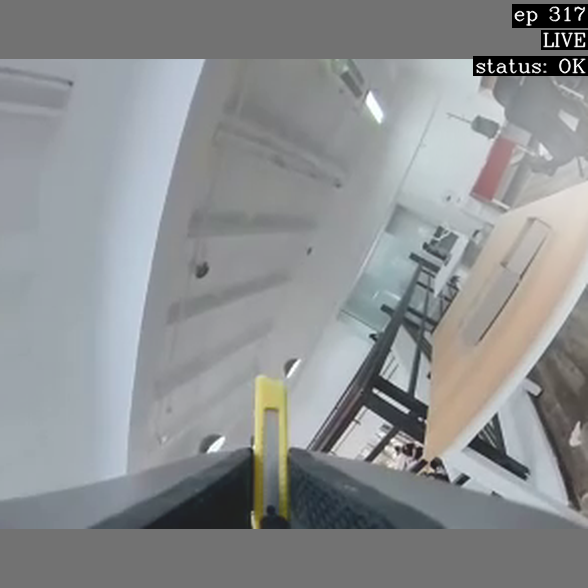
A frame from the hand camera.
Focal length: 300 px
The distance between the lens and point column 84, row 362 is 2.03 meters.
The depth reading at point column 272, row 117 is 3.65 meters.
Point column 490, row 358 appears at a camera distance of 0.71 meters.
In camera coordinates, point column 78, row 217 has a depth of 1.69 meters.
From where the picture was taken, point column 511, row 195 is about 4.79 meters away.
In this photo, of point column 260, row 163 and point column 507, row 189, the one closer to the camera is point column 260, row 163.
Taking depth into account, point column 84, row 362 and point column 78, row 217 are 1.14 meters apart.
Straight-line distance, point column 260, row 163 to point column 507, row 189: 4.47 meters.
